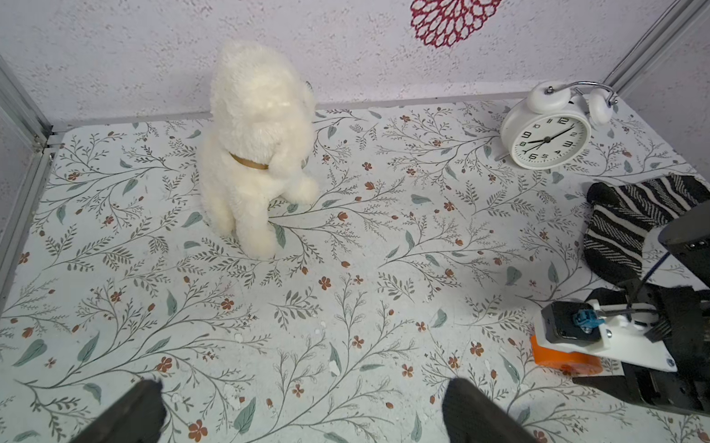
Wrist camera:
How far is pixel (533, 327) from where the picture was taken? roughly 42.3 cm
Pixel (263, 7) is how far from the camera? roughly 43.8 cm
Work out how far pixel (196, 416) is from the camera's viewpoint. roughly 29.5 cm
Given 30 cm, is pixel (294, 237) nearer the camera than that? no
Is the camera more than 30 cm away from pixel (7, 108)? yes
